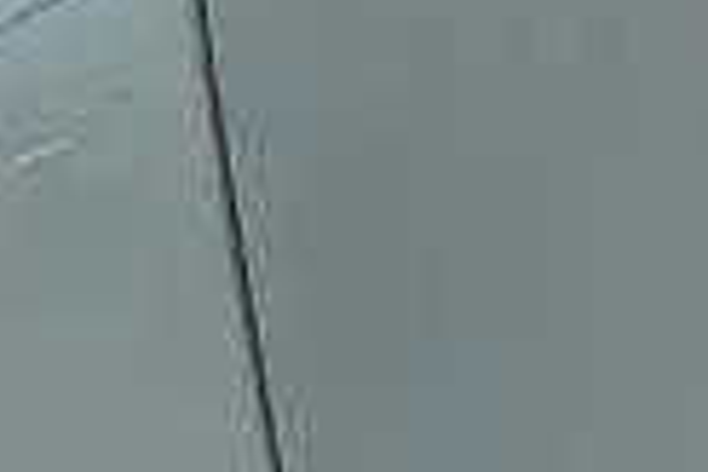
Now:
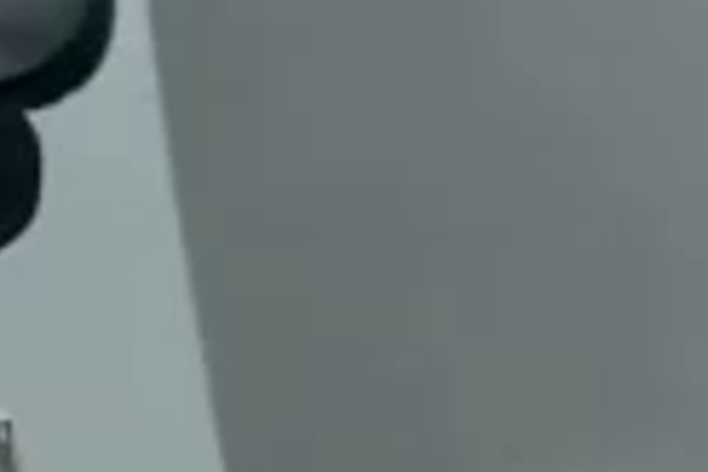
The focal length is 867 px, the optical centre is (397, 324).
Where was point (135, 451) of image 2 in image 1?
out of view
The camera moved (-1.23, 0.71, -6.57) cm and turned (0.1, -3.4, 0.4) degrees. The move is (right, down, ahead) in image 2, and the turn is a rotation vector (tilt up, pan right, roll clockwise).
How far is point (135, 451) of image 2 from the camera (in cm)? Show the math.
Same point in image 1: out of view, so can't triangulate
Depth by eye ≈ 29.3 cm
